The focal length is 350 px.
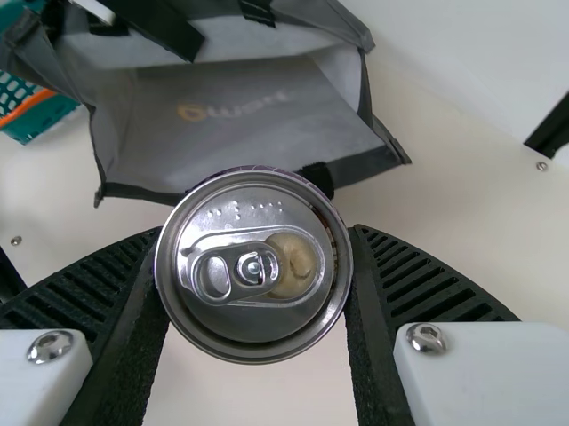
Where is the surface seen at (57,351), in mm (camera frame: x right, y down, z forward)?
(-41, 25, 62)

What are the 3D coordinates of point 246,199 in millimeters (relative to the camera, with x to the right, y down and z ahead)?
(-11, -4, 97)

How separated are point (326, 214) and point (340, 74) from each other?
9.76 inches

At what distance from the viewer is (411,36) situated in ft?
1.607

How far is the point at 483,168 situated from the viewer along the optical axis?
467 millimetres

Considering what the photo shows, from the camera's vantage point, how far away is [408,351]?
0.062m

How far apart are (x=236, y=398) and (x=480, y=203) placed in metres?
0.376

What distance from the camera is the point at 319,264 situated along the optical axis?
9.6 centimetres

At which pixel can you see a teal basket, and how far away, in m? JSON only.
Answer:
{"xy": [40, 115], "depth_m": 0.537}

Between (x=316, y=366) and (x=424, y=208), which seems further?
(x=424, y=208)

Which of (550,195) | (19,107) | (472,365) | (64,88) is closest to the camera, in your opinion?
(472,365)

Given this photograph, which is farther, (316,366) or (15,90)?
(15,90)

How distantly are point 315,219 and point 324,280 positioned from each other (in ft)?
0.056

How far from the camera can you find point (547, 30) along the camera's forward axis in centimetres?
37.0

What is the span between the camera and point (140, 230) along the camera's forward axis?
467mm

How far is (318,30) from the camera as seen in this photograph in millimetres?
275

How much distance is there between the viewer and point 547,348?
2.38 inches

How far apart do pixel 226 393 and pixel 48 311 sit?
0.343m
